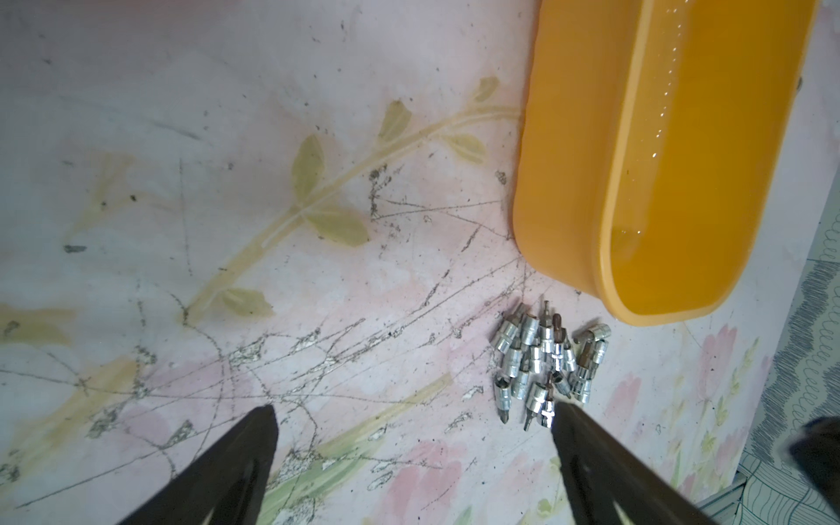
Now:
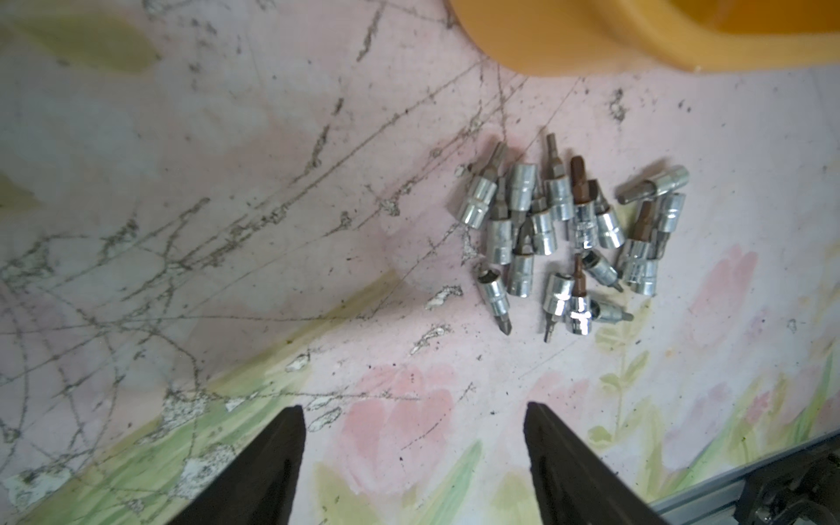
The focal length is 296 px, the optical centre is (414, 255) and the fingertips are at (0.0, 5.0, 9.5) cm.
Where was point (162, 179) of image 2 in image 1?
[344, 305]
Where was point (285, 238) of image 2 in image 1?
[397, 346]
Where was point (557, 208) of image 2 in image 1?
[544, 343]
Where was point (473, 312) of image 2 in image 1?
[486, 405]
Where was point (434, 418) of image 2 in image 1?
[447, 484]
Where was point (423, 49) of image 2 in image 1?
[493, 249]
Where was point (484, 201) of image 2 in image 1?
[510, 338]
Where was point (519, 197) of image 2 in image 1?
[526, 336]
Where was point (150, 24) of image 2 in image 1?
[370, 223]
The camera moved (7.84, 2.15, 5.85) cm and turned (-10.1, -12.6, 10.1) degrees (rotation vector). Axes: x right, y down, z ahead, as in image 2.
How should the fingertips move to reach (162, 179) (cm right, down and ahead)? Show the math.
In image 1: (344, 305)
Lens distortion: small
With the camera's turn undone = (344, 305) rotated by (10.1, 12.6, -10.1) degrees = (416, 257)
Parallax in x = 416 - 162 = 254 px
Pixels from centre = 416 - 414 = 2 px
Depth = (focal length * move right - pixels from centre * move ahead) / parallax = (296 * 7.84 - 2 * 5.85) / 254 = (2320.64 - 11.7) / 254 = 2308.94 / 254 = 9.1 cm
Right of the camera = (x - centre x) * depth / focal length = (162 - 414) * 9.1 / 296 = -7.7 cm
Down from the camera = (y - centre y) * depth / focal length = (179 - 255) * 9.1 / 296 = -2.3 cm
Offset = (right, down, depth) - fingertips = (-7.7, -2.3, 9.1) - (0.0, 5.0, 9.5) = (-7.7, -7.3, -0.4) cm
Would the fingertips close on that exact spot? no
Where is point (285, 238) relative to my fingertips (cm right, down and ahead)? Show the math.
In image 1: (397, 346)
Lens distortion: small
With the camera's turn undone = (397, 346) rotated by (10.1, 12.6, -10.1) degrees = (473, 288)
Parallax in x = 473 - 285 = 188 px
Pixels from centre = 473 - 414 = 59 px
Depth = (focal length * move right - pixels from centre * move ahead) / parallax = (296 * 7.84 - 59 * 5.85) / 188 = (2320.64 - 345.15) / 188 = 1975.49 / 188 = 10.5 cm
Right of the camera = (x - centre x) * depth / focal length = (285 - 414) * 10.5 / 296 = -4.6 cm
Down from the camera = (y - centre y) * depth / focal length = (238 - 255) * 10.5 / 296 = -0.6 cm
Offset = (right, down, depth) - fingertips = (-4.6, -0.6, 10.5) - (0.0, 5.0, 9.5) = (-4.6, -5.6, 1.0) cm
Would the fingertips close on that exact spot? no
